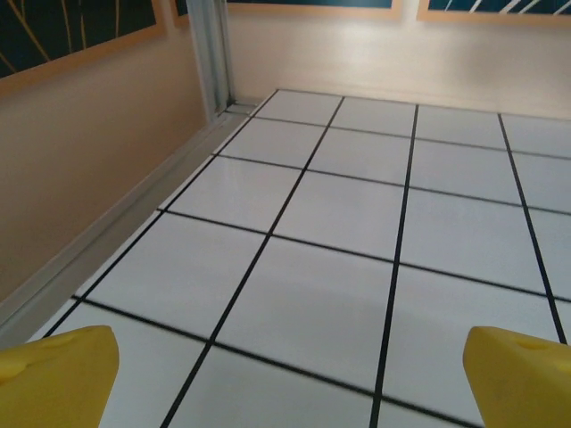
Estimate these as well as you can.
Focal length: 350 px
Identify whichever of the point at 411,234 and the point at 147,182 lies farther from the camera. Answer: point at 147,182
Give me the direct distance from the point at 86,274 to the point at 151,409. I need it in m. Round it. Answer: 0.13
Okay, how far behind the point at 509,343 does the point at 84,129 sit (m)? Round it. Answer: 0.26
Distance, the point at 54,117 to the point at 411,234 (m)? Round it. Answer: 0.32
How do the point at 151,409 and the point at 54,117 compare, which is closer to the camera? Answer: point at 151,409
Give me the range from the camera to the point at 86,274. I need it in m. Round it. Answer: 0.26
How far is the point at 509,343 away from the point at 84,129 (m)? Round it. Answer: 0.37
